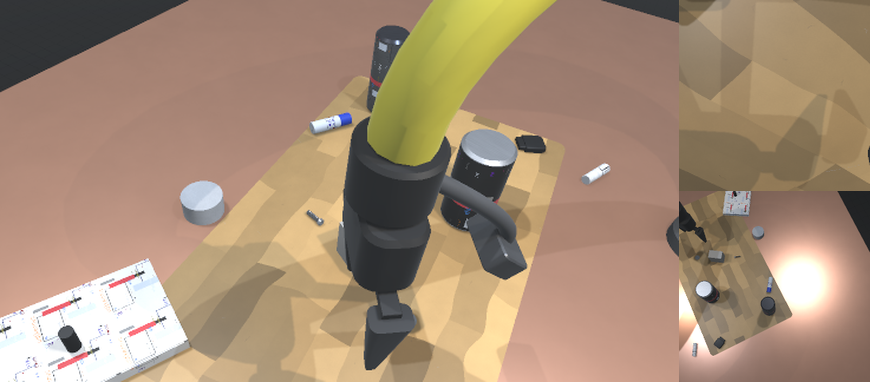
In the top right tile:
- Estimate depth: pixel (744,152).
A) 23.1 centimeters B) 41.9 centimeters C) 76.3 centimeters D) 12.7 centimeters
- A
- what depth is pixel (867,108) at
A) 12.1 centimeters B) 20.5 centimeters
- B
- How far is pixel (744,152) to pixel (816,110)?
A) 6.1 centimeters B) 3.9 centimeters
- A
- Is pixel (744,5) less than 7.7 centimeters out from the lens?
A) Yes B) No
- B
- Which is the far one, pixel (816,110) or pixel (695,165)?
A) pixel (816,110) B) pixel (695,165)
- B
